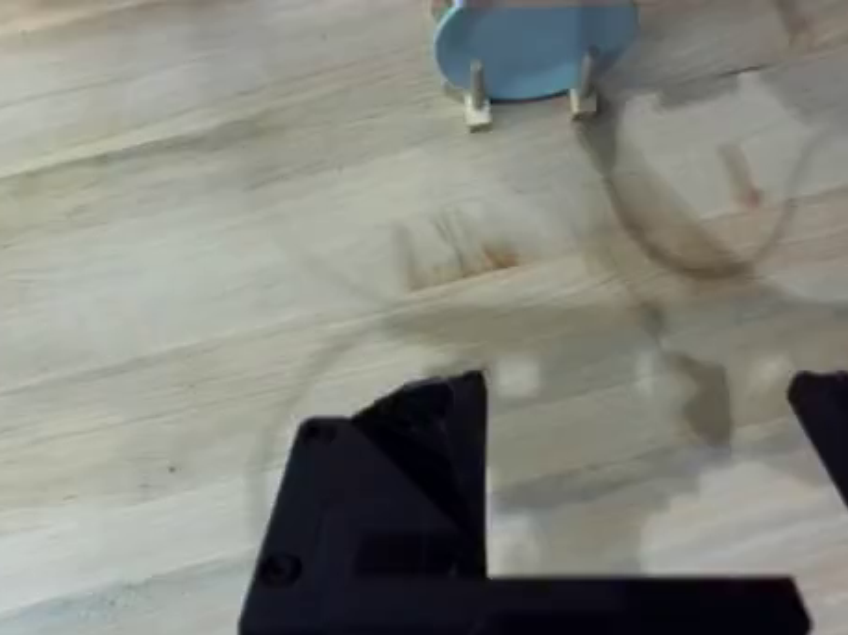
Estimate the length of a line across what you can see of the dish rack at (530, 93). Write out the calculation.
Actual size ≈ 10.4 cm
Edges: (437, 65), (608, 65)
Apparent size = 608 - 437 = 171 px
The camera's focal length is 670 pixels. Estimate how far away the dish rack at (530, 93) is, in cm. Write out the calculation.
Distance from the camera = focal length · actual size / apparent size = 670 · 10.4 / 171 = 40.7 cm
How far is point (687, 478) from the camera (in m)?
0.44
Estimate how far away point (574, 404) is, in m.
0.44
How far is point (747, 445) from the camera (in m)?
0.44
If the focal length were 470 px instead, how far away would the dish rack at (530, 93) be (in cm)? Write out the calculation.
Distance from the camera = focal length · actual size / apparent size = 470 · 10.4 / 171 = 28.6 cm
